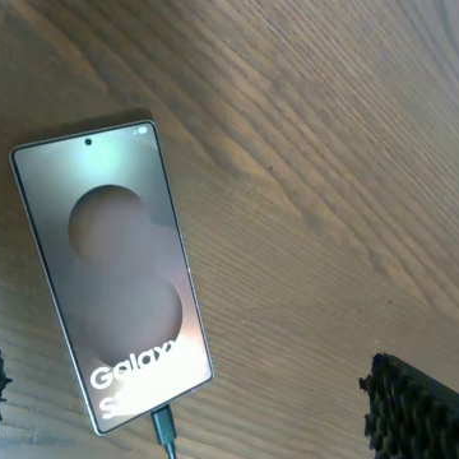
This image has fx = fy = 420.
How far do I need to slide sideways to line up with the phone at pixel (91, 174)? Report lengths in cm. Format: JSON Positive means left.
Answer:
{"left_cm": 5.3}
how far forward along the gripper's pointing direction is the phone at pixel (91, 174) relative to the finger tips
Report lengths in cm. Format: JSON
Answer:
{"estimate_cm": 13.3}
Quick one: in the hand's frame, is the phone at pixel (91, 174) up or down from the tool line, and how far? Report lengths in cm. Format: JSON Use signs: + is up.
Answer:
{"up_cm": 0.4}
